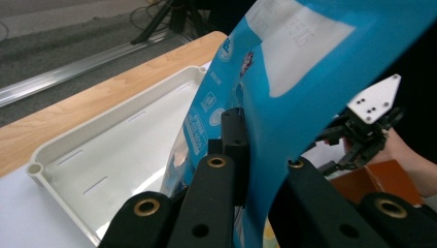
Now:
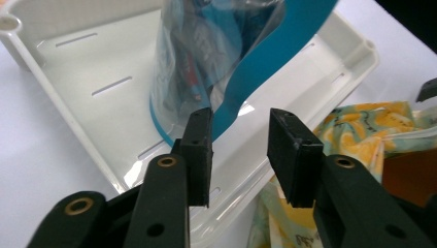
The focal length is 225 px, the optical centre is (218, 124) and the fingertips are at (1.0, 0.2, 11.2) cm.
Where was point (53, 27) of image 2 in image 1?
[55, 154]
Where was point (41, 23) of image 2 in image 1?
[49, 155]
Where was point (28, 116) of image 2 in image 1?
[45, 216]
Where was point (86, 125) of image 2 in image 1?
[81, 215]
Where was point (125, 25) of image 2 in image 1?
[100, 139]
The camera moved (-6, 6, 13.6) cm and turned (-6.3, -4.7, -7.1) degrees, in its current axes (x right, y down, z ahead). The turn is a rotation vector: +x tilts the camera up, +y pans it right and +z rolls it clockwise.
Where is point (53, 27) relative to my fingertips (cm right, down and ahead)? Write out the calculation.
In image 1: (55, 154)
Lens distortion: small
With the camera's turn undone = (55, 154) rotated by (6.3, 4.7, 7.1) degrees = (81, 110)
Parallax in y = 110 - 27 = 83 px
Pixels from centre = 110 - 124 = -14 px
Depth = (focal length * move down - pixels from centre * move ahead) / parallax = (225 * 6 - (-14) * 13.6) / 83 = (1350 - (-190.4)) / 83 = 1540.4 / 83 = 18.6 cm
Right of the camera ~ -13.9 cm
Down from the camera ~ -8.1 cm
Offset = (right, down, depth) - fingertips = (-13.9, -8.1, 18.6) - (1.0, 0.2, 11.2) = (-14.9, -8.3, 7.4) cm
Would closing now pinch that exact spot? no
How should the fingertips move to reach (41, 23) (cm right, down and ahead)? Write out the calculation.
In image 1: (49, 155)
Lens distortion: small
With the camera's turn undone = (49, 155) rotated by (6.3, 4.7, 7.1) degrees = (76, 110)
Parallax in y = 110 - 23 = 87 px
Pixels from centre = 110 - 124 = -14 px
Depth = (focal length * move down - pixels from centre * move ahead) / parallax = (225 * 6 - (-14) * 13.6) / 87 = (1350 - (-190.4)) / 87 = 1540.4 / 87 = 17.7 cm
Right of the camera ~ -14.1 cm
Down from the camera ~ -8.0 cm
Offset = (right, down, depth) - fingertips = (-14.1, -8.0, 17.7) - (1.0, 0.2, 11.2) = (-15.1, -8.2, 6.5) cm
Would closing now pinch that exact spot? no
